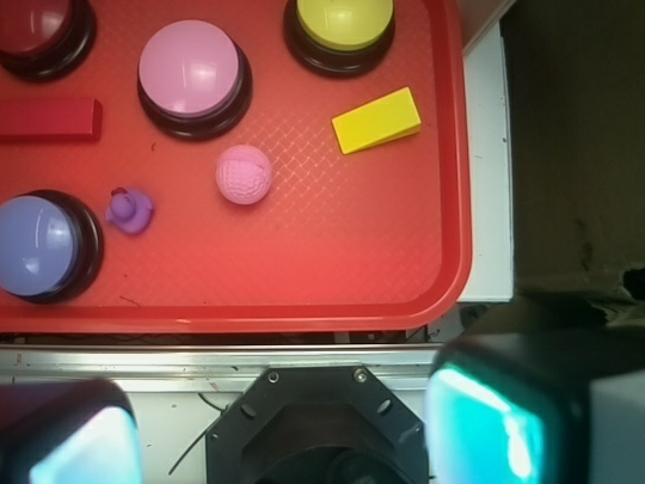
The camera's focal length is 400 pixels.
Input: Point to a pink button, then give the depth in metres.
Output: (x=192, y=71), 0.26 metres
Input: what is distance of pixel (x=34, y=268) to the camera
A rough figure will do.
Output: Around 0.24 metres
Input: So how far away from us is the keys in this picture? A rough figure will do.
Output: No keys in this image
